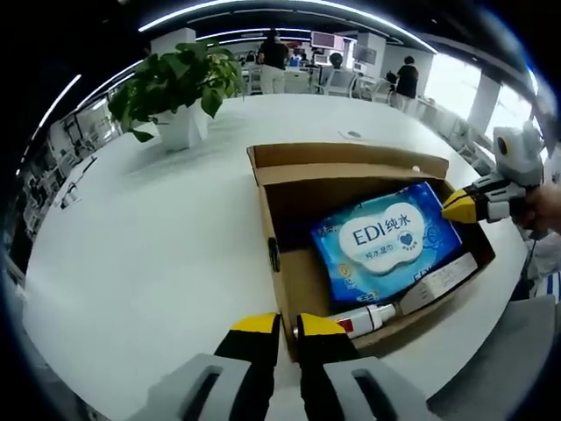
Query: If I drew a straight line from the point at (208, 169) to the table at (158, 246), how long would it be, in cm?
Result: 18.7
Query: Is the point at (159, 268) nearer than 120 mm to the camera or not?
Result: Nope
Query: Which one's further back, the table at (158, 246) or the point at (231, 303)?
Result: table at (158, 246)
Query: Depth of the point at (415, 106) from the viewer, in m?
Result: 2.314
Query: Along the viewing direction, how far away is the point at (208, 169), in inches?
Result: 13.4
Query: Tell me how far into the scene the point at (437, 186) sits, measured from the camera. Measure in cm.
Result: 22.1
